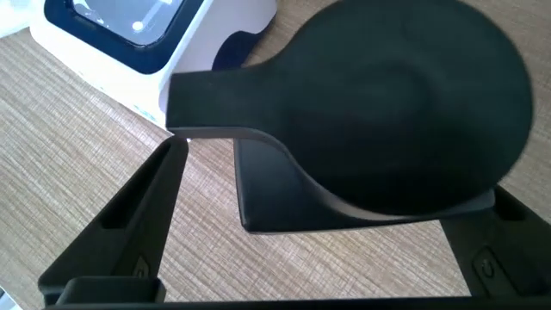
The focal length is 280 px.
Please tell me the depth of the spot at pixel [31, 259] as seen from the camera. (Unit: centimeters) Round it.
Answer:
About 18 centimeters.
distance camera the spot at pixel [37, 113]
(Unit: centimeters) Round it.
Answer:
20 centimeters.
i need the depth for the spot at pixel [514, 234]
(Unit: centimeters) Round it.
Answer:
The camera is 7 centimeters from the spot at pixel [514, 234].
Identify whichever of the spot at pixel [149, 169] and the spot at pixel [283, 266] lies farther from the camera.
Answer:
It would be the spot at pixel [283, 266].
